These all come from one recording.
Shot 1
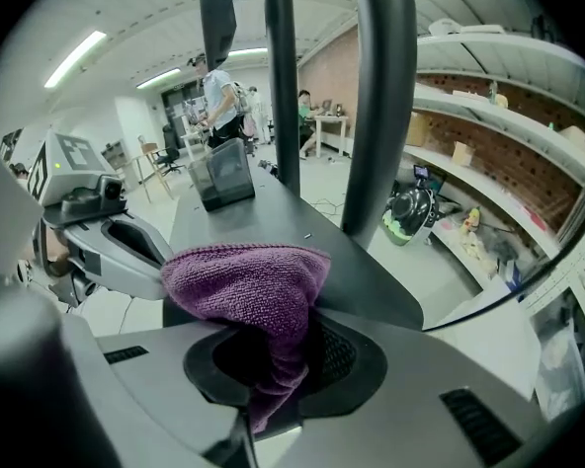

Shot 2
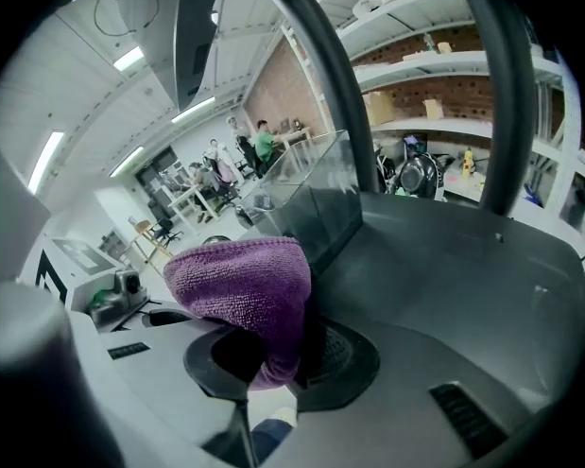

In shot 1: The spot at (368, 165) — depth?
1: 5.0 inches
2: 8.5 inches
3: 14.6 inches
1
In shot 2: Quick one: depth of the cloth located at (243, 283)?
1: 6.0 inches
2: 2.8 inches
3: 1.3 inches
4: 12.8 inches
2
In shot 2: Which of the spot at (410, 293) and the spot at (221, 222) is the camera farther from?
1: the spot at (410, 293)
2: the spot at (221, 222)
2
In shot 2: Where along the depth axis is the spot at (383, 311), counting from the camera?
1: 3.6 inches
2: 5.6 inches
1
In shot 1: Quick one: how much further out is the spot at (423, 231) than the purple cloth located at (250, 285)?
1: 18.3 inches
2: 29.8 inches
2
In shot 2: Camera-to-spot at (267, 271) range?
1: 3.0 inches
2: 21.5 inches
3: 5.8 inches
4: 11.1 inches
1
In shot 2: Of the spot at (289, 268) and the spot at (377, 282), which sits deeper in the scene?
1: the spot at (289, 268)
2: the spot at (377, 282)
2
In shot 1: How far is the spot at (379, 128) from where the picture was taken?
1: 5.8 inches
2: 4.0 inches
2
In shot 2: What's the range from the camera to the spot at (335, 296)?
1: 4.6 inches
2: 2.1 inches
1
